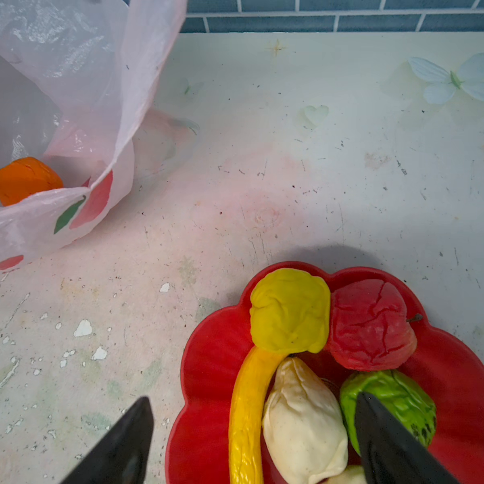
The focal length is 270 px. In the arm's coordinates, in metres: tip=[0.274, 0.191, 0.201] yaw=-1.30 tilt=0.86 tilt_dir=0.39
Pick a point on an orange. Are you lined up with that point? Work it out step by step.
Orange: pixel (27, 180)
Going straight down, the gripper lands at: (273, 384)
Error right in the picture: about -0.257 m
Error up in the picture: about 0.192 m
Picture right, in the arm's axes = (cos(yaw), sin(yaw)) = (cos(-1.30), sin(-1.30)) = (0.267, -0.964)
Picture up, in the arm's axes = (-sin(yaw), cos(yaw)) = (0.964, 0.267)
Move = error right * picture right + error up * picture up = -0.257 * (0.267, -0.964) + 0.192 * (0.964, 0.267) = (0.116, 0.299) m
Goal = tip + move = (0.274, 0.191) + (0.116, 0.299) = (0.390, 0.490) m
Distance to move = sqrt(0.116^2 + 0.299^2) = 0.321 m
Lined up (within 0.02 m)? 0.321 >= 0.02, so no
